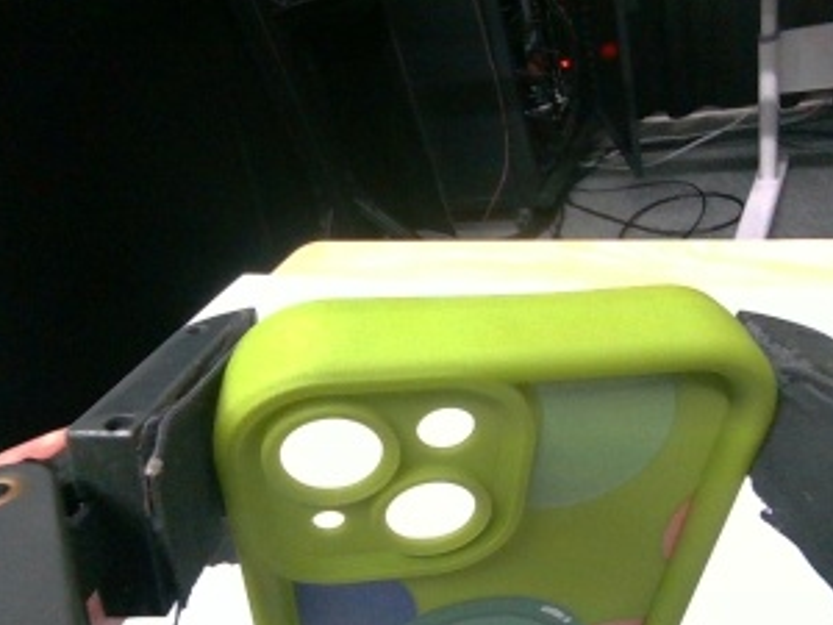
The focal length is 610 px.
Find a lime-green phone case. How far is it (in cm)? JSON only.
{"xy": [484, 448], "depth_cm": 7.6}
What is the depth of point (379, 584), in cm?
8.8
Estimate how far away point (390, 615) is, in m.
0.091
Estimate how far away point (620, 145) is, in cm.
179.6
